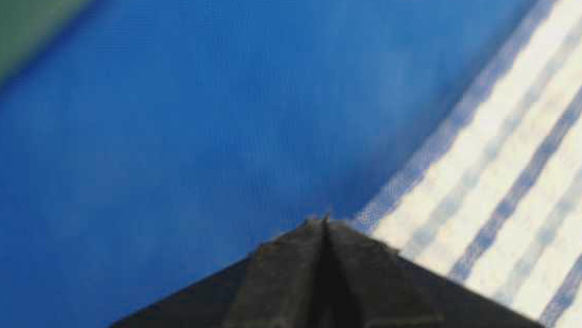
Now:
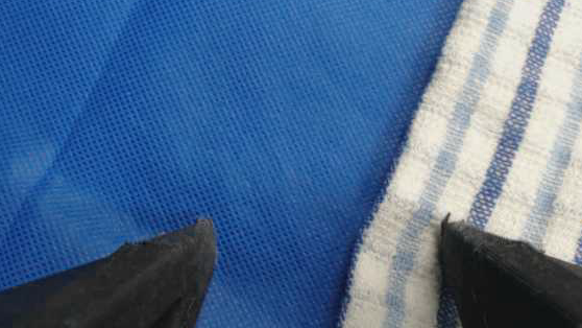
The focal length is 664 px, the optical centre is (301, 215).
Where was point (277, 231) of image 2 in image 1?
out of view
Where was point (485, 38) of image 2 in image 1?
out of view
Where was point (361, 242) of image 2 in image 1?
out of view
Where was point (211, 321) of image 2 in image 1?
out of view
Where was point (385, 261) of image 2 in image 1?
out of view
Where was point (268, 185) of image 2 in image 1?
out of view
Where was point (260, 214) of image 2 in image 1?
out of view
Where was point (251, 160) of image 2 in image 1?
out of view
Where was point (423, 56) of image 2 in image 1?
out of view
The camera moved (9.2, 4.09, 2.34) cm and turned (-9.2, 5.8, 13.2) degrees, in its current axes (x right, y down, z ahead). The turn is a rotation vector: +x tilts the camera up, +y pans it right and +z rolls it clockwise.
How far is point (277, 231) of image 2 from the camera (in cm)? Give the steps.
Same point in image 1: out of view, so can't triangulate
Depth: about 16.1 cm
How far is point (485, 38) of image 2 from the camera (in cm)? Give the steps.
Same point in image 1: out of view, so can't triangulate
Depth: about 17.1 cm
